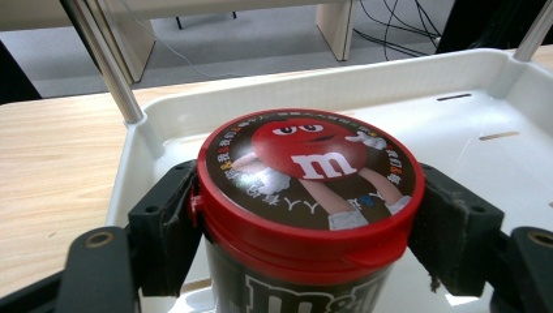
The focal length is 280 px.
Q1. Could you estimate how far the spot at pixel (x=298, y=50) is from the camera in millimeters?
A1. 1722 mm

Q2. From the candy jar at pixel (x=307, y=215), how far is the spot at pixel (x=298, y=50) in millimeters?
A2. 1791 mm

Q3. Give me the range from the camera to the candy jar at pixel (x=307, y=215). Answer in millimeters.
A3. 63 mm

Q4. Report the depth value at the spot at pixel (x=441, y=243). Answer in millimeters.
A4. 76 mm

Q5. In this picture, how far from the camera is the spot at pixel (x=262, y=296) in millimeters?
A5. 71 mm

